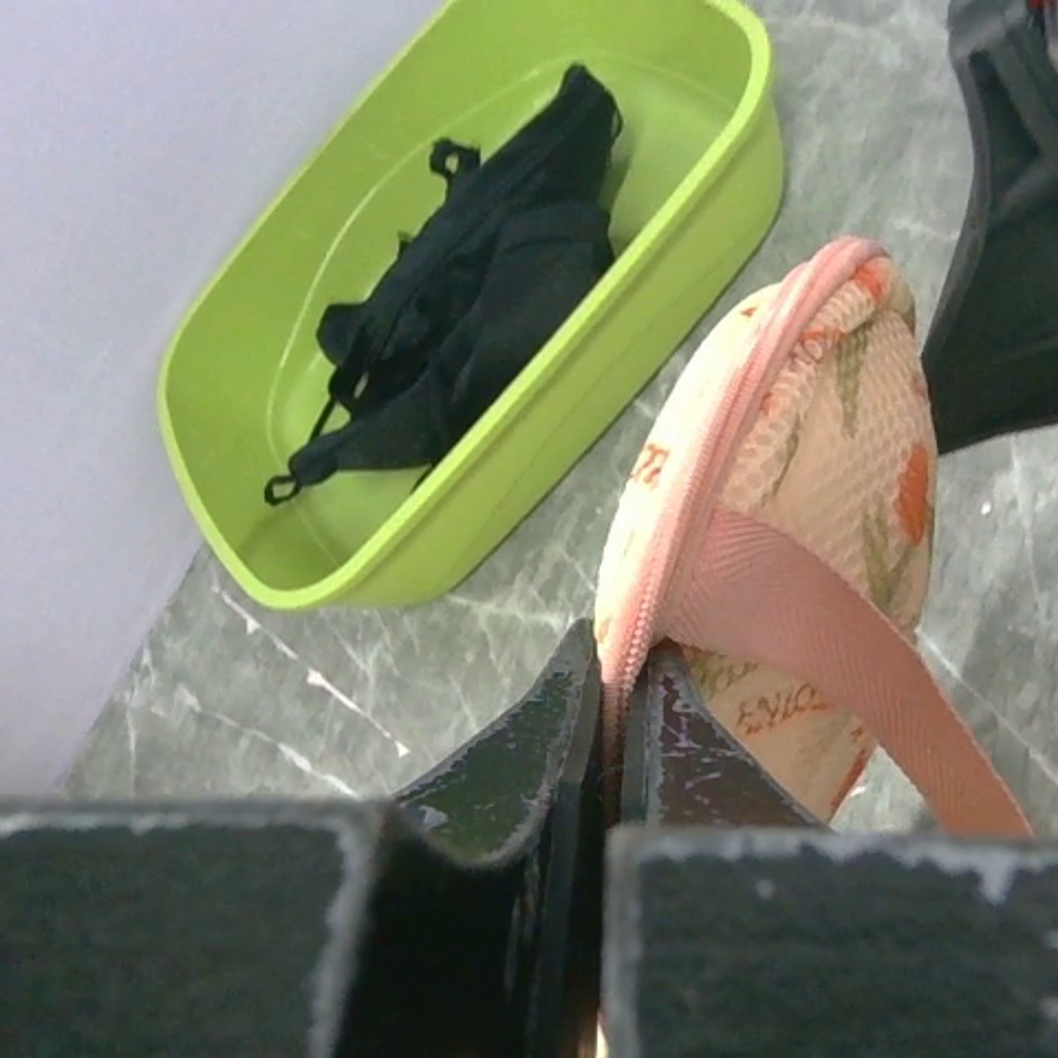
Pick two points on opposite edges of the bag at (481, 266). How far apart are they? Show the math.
Physical size ~ 23.3 cm
Opposite edges: (349, 468), (600, 85)
Apparent size = sqrt((600 - 349)**2 + (468 - 85)**2) = 458 px
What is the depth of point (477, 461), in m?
0.410
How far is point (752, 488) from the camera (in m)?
0.142
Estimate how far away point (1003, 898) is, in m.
0.033
